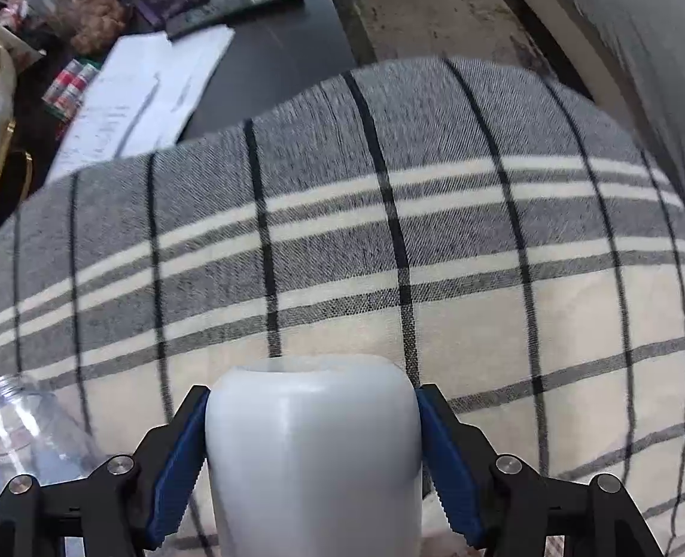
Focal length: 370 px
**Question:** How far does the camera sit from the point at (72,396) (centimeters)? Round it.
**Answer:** 16 cm

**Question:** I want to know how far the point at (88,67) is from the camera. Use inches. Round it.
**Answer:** 12 in

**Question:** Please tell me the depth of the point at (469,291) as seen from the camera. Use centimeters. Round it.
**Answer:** 16 cm

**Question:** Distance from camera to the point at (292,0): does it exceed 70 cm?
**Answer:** no

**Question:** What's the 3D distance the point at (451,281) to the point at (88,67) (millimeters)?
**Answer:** 447 mm

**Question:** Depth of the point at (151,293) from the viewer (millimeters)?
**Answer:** 169 mm

